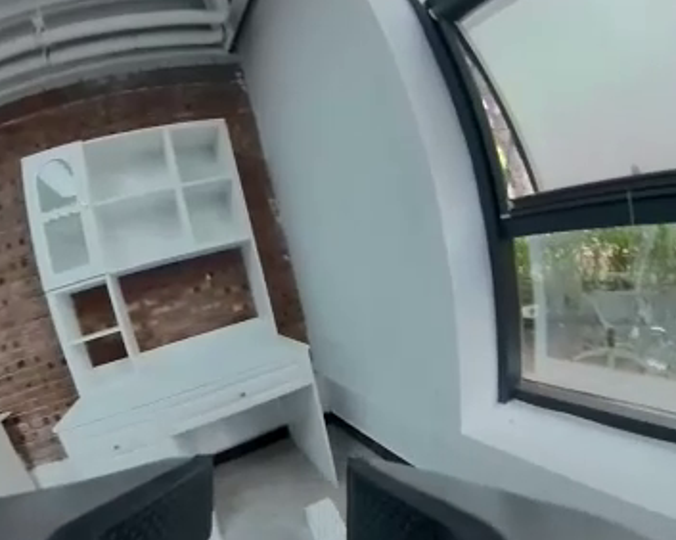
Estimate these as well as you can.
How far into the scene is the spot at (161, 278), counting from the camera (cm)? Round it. It's roughly 137 centimeters from the lens.
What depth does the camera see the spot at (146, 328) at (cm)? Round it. Its depth is about 129 centimeters.
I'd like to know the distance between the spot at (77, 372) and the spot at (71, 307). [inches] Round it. 14 inches
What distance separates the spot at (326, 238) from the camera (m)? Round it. Roughly 1.39 meters.
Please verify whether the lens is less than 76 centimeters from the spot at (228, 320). No
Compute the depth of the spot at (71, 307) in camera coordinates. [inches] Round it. Estimated at 41 inches.
